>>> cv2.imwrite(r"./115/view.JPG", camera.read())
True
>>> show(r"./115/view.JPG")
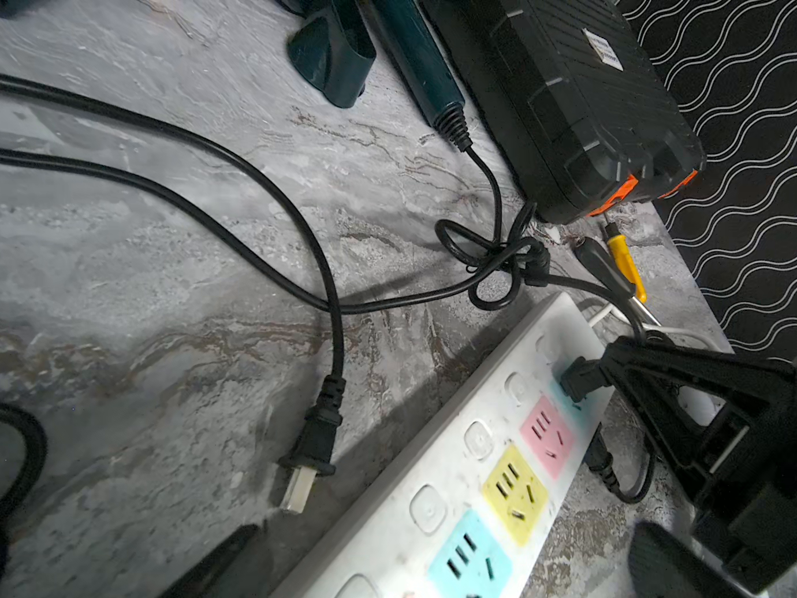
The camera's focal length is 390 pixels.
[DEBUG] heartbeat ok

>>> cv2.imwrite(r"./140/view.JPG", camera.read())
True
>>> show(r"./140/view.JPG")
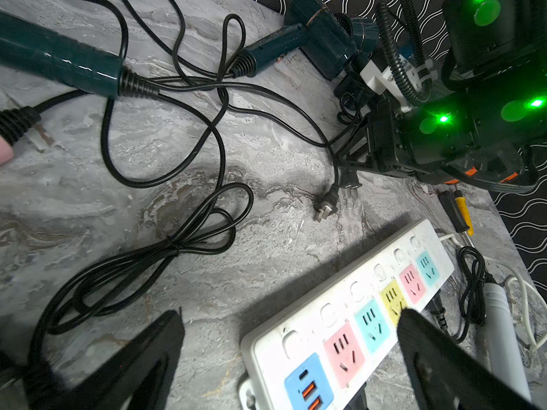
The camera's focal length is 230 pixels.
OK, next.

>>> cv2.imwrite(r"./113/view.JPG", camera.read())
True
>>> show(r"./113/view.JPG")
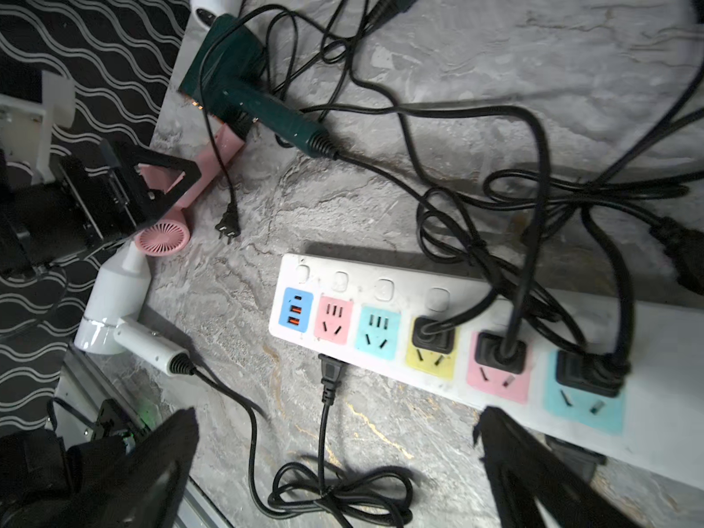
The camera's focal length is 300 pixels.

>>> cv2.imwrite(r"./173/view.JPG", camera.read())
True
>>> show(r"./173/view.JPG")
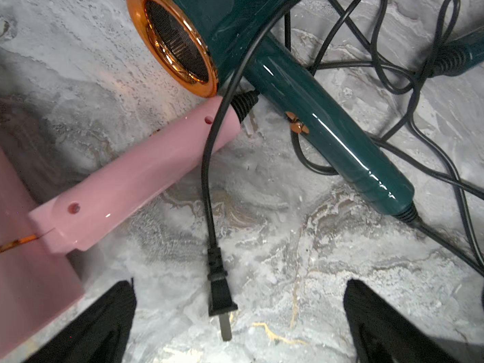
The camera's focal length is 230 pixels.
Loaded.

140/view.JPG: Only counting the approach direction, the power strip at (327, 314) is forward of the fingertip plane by 0.071 metres.
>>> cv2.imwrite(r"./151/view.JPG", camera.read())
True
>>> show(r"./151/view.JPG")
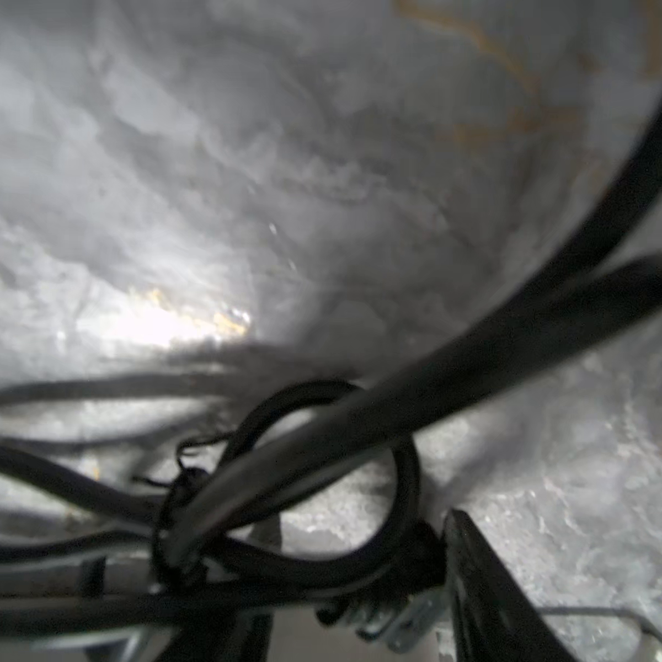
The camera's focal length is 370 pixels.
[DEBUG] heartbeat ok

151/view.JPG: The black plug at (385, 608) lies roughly 0.015 metres from the fingertips.
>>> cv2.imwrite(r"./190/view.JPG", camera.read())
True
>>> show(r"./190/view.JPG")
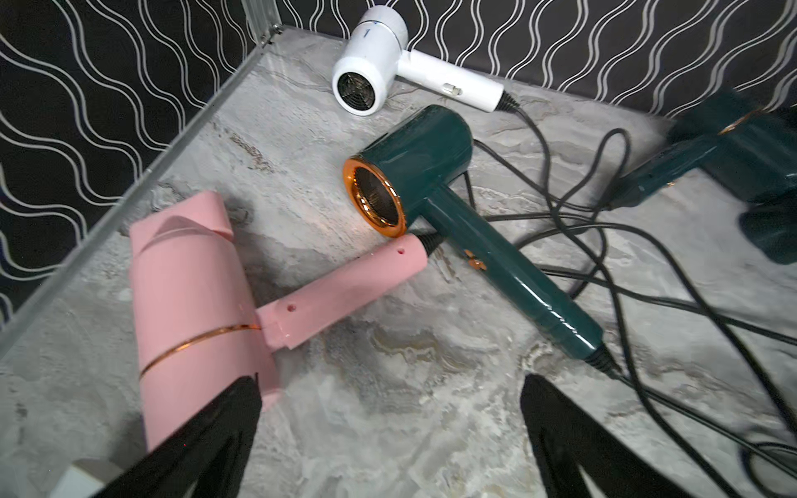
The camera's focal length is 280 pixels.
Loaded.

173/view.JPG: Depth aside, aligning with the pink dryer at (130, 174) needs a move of 0.067 metres to the left and 0.021 metres up.
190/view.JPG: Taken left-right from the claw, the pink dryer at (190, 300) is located 0.122 metres to the left.
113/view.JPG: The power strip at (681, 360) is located 0.177 metres from the end effector's fingertips.
